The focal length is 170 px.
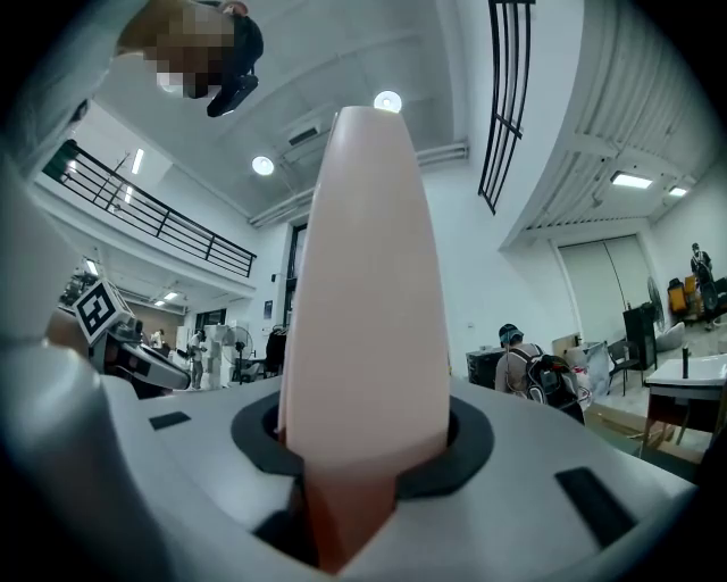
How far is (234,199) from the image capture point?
4142 millimetres

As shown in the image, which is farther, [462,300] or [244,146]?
[244,146]

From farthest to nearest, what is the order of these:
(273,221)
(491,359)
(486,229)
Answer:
(273,221)
(486,229)
(491,359)

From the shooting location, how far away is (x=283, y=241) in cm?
447.3

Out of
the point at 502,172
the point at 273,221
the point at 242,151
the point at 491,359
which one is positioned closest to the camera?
the point at 491,359

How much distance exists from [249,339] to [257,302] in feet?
3.189

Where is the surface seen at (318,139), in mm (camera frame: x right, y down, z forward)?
(-997, -3242, 3054)

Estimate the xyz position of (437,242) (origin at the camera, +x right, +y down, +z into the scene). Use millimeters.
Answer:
(1346, -781, 2926)

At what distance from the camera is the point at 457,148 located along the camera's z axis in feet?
9.578

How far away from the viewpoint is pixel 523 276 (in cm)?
221.4

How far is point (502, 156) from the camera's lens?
1.726 metres

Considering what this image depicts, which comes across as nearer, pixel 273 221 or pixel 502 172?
pixel 502 172

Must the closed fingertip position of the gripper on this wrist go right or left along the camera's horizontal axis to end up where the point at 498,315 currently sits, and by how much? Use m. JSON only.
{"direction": "right", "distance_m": 2.086}

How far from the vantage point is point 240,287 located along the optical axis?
13.184 ft

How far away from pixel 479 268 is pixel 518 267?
0.692 metres

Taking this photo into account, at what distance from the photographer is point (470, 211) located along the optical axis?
2.835 m

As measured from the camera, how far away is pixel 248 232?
464.9 centimetres

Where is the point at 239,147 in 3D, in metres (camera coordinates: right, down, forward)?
(-3.216, -3.578, 3.109)

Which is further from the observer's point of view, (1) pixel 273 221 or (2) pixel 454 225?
(1) pixel 273 221

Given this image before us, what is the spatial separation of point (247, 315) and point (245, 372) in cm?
224.5

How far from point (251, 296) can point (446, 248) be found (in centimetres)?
492.6

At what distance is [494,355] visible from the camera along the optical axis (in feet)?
4.819

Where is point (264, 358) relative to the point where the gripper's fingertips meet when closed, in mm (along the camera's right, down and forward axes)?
(-2358, 1681, 3461)

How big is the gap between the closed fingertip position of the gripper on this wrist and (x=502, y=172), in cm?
334.1

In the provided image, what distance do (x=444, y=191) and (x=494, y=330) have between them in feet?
9.335

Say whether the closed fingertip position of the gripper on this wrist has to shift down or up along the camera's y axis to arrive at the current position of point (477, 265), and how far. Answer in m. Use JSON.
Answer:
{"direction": "up", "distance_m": 0.392}

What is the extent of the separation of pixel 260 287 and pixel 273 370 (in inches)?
87.10
